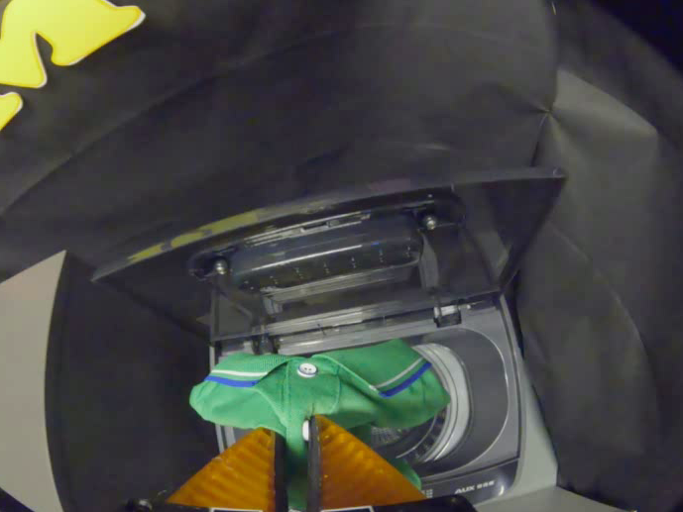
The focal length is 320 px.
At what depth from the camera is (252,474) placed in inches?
3.15

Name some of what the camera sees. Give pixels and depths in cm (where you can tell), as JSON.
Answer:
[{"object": "grey panel", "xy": [5, 401]}, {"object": "green polo shirt", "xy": [315, 393]}, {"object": "grey top-loading washing machine", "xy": [501, 430], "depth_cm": 28.1}]

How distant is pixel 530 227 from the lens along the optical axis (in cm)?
23.2

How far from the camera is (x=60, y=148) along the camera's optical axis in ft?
1.218

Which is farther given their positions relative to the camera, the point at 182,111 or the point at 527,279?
the point at 527,279

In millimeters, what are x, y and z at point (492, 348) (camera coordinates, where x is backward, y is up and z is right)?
(-331, -116, 181)

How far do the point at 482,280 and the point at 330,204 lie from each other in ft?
0.691

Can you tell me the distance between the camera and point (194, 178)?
0.603 meters

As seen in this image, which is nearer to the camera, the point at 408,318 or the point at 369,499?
the point at 369,499

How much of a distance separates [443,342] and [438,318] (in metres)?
0.055

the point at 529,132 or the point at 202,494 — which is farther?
the point at 529,132

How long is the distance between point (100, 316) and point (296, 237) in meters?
0.227

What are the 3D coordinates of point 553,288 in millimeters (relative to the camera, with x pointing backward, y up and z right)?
(-637, -67, 514)

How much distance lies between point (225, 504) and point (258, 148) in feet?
2.074

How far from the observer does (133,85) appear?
343 millimetres

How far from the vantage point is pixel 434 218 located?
0.201 meters

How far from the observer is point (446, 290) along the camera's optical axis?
1.055 feet

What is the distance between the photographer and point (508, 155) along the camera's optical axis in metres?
0.540
